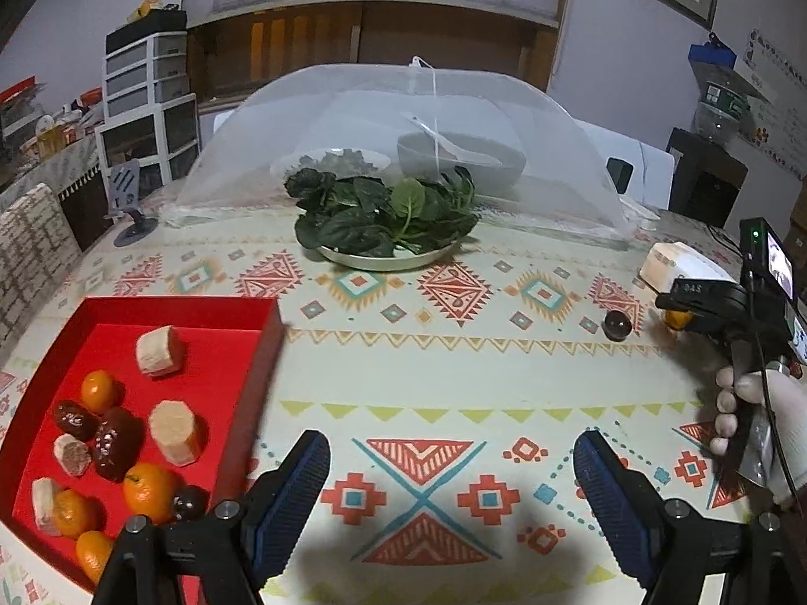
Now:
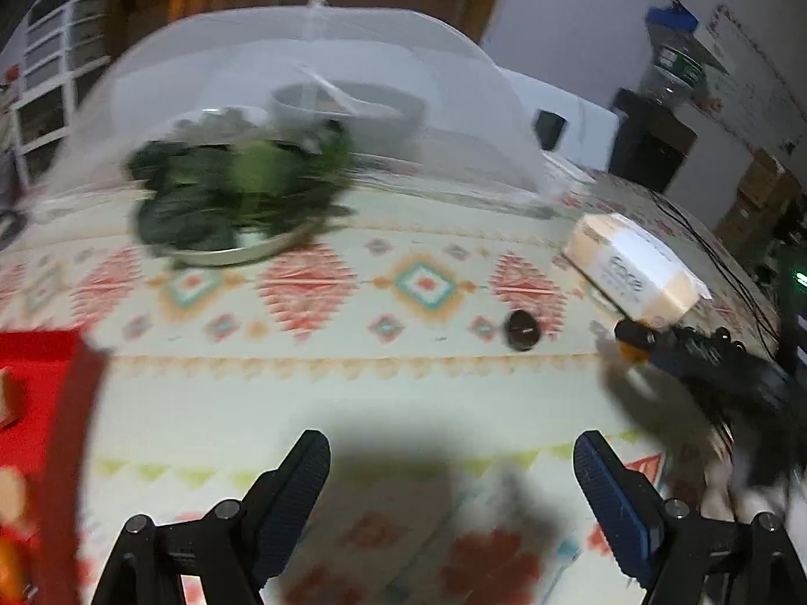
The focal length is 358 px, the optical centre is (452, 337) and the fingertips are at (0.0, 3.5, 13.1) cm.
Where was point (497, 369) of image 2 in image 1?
[602, 352]
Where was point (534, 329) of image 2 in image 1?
[626, 324]
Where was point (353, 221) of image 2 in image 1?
[479, 246]
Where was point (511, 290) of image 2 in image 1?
[605, 301]
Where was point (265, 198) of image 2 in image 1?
[416, 223]
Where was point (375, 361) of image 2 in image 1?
[517, 341]
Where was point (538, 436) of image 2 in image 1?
[634, 396]
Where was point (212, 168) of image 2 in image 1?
[372, 195]
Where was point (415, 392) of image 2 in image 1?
[547, 363]
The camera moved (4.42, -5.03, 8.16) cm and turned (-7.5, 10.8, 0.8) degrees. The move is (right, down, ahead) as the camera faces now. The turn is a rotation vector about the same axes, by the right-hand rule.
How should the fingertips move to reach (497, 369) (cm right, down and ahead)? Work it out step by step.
Same point in image 1: (602, 352)
Lens distortion: small
With the camera's turn undone = (602, 352) rotated by (7.5, -10.8, -0.8) degrees = (528, 304)
Shift in y = 304 - 369 = -65 px
Pixels from centre = 304 - 337 = -33 px
Depth = (focal length · move down - pixels from centre · move ahead) / shift = (358 · (-5.03) - (-33) · 8.16) / (-65) = (-1800.74 - (-269.28)) / (-65) = -1531.46 / (-65) = 23.6 cm
Right of the camera = (x - centre x) · depth / focal length = (497 - 452) · 23.6 / 358 = 3.0 cm
Down from the camera = (y - centre y) · depth / focal length = (369 - 337) · 23.6 / 358 = 2.1 cm
From the fingertips = (right, down, depth) - fingertips = (3.0, 2.1, 23.6) - (0.0, 3.5, 13.1) = (3.0, -1.4, 10.5) cm
Between the fingers? no
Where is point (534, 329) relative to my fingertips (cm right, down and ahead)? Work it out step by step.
Same point in image 1: (626, 324)
Lens distortion: small
With the camera's turn undone = (626, 324) rotated by (7.5, -10.8, -0.8) degrees = (550, 277)
Shift in y = 277 - 329 = -52 px
Pixels from centre = 277 - 337 = -60 px
Depth = (focal length · move down - pixels from centre · move ahead) / shift = (358 · (-5.03) - (-60) · 8.16) / (-52) = (-1800.74 - (-489.6)) / (-52) = -1311.14 / (-52) = 25.2 cm
Right of the camera = (x - centre x) · depth / focal length = (534 - 452) · 25.2 / 358 = 5.8 cm
Down from the camera = (y - centre y) · depth / focal length = (329 - 337) · 25.2 / 358 = -0.6 cm
From the fingertips = (right, down, depth) - fingertips = (5.8, -0.6, 25.2) - (0.0, 3.5, 13.1) = (5.8, -4.1, 12.1) cm
Between the fingers? no
